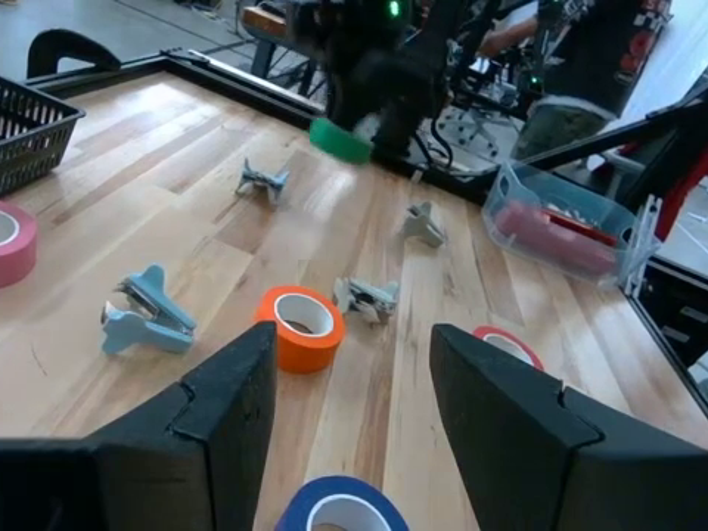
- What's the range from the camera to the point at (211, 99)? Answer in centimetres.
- 70.7cm.
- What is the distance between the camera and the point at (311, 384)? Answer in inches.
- 12.4in.
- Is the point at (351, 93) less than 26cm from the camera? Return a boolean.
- False
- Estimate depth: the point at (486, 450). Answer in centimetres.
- 8.2cm.
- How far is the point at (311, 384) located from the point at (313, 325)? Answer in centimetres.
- 4.2cm.
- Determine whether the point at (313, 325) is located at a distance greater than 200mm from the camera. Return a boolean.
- True
